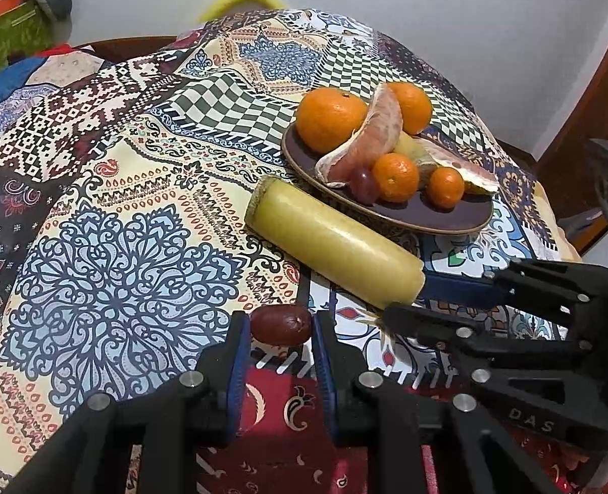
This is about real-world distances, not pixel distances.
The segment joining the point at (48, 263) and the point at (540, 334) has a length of 0.33 meters.
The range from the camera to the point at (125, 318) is 0.12 meters.
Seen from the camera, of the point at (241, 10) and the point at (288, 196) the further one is the point at (241, 10).
